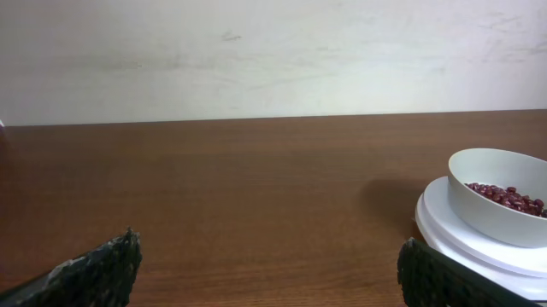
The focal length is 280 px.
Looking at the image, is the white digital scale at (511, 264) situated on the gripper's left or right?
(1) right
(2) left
(1)
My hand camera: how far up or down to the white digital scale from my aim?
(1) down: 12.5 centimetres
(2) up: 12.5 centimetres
(1)
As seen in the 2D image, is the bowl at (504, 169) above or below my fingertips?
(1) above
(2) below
(1)
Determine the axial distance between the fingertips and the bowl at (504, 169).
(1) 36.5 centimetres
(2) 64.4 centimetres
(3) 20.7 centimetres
(3)
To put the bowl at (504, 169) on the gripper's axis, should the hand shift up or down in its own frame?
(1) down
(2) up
(1)
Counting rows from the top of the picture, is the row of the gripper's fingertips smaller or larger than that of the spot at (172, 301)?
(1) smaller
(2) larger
(1)
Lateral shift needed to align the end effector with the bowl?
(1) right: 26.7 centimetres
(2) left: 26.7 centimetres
(1)
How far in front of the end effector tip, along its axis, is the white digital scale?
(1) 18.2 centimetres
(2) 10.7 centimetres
(2)
